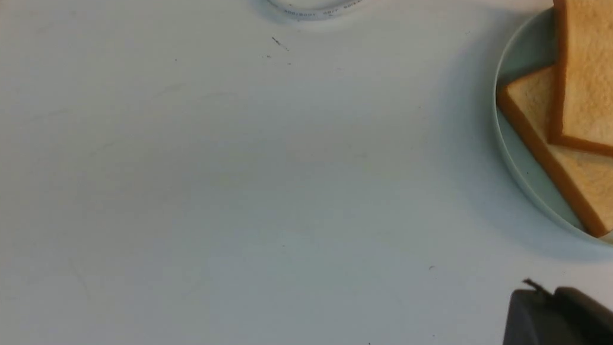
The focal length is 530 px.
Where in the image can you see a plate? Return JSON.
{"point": [508, 145]}
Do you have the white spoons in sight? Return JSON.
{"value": false}
